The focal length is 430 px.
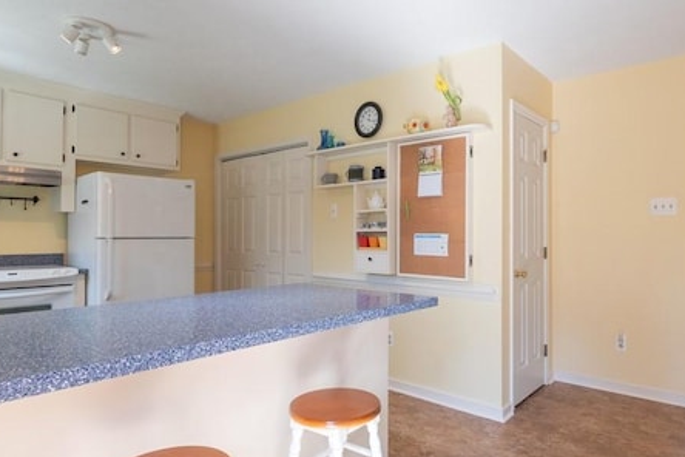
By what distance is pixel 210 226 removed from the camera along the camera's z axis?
4919 millimetres

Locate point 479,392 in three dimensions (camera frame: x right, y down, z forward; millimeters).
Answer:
(901, 1076, 2738)

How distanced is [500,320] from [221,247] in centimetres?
320

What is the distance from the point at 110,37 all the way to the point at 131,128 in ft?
4.67

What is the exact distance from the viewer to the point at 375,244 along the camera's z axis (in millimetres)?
3248

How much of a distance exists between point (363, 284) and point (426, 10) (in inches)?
79.7

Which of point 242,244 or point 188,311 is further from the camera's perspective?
point 242,244

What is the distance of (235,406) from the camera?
1.39 metres

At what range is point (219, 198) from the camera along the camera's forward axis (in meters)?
4.84

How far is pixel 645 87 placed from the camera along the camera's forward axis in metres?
2.92

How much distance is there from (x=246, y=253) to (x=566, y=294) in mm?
3051

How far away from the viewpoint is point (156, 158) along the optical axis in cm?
411

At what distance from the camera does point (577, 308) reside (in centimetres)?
322

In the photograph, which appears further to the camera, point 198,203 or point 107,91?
point 198,203

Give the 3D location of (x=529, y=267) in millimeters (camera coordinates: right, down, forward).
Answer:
(1368, 286, 3011)

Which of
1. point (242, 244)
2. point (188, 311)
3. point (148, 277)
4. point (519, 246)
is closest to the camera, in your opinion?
point (188, 311)

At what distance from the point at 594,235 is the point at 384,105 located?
1899 millimetres

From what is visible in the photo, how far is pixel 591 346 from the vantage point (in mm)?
3125

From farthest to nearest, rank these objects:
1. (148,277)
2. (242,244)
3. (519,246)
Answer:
(242,244) > (148,277) > (519,246)

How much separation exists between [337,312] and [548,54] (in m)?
2.50

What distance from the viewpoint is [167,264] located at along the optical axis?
3660mm

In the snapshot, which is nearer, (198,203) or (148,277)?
(148,277)

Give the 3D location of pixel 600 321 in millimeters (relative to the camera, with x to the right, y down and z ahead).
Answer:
(1962, 707, 3097)
